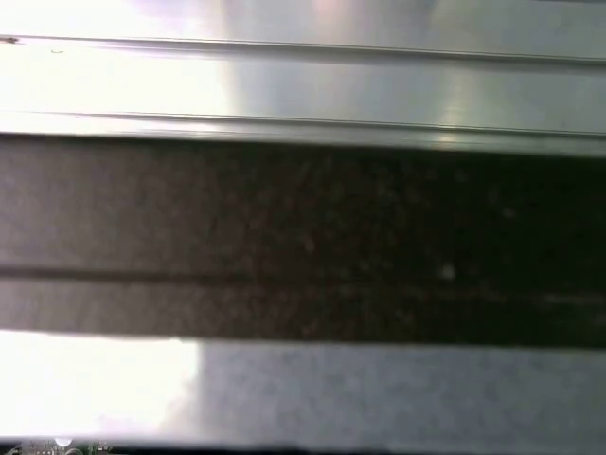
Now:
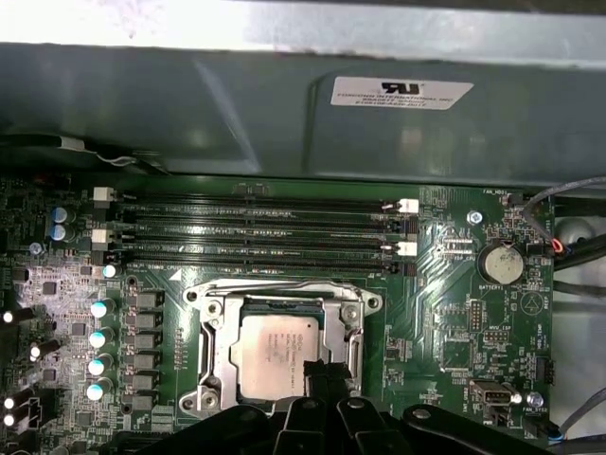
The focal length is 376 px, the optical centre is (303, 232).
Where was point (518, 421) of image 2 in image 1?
out of view
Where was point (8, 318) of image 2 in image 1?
out of view
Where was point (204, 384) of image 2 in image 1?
out of view
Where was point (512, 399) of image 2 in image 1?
out of view
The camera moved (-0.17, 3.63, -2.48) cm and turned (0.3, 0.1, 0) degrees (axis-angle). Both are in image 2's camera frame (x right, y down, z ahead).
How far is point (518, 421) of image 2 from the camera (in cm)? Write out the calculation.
Match in image 1: out of view, so can't triangulate
Depth by eye ≈ 19.5 cm
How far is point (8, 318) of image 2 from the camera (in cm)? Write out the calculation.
Match in image 1: out of view, so can't triangulate
Depth by eye ≈ 18.1 cm
